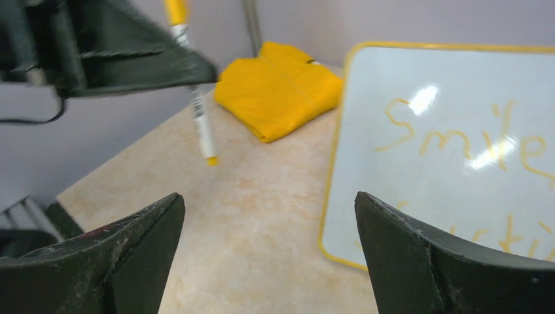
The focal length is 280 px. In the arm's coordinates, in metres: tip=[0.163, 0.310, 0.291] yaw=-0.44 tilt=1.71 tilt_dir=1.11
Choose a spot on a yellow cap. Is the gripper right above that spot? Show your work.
Yellow cap: pixel (182, 17)
Where the gripper would land: below the picture
Offset right in the picture ≈ -0.051 m
Offset up in the picture ≈ 0.106 m
Picture right, in the arm's axes = (cos(yaw), sin(yaw)) = (cos(-0.44), sin(-0.44)) = (0.905, -0.426)
Picture up, in the arm's axes = (-sin(yaw), cos(yaw)) = (0.426, 0.905)
Move = offset right × picture right + offset up × picture up = -0.051 × (0.905, -0.426) + 0.106 × (0.426, 0.905) = (-0.001, 0.118) m
Goal = tip + move = (0.163, 0.310) + (-0.001, 0.118) = (0.162, 0.428) m
Distance to move = √((-0.001)² + 0.118²) = 0.118 m
Lined up (within 0.02 m)? 0.118 ≥ 0.02, so no
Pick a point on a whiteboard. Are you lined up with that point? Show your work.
Whiteboard: pixel (444, 144)
Where the gripper would land: below the picture
Offset right in the picture ≈ 0.176 m
Offset up in the picture ≈ 0.143 m
Picture right, in the arm's axes = (cos(yaw), sin(yaw)) = (cos(-0.44), sin(-0.44)) = (0.905, -0.426)
Picture up, in the arm's axes = (-sin(yaw), cos(yaw)) = (0.426, 0.905)
Move = offset right × picture right + offset up × picture up = 0.176 × (0.905, -0.426) + 0.143 × (0.426, 0.905) = (0.220, 0.054) m
Goal = tip + move = (0.163, 0.310) + (0.220, 0.054) = (0.383, 0.364) m
Distance to move = √(0.220² + 0.054²) = 0.227 m
Lined up (within 0.02 m)? 0.227 ≥ 0.02, so no
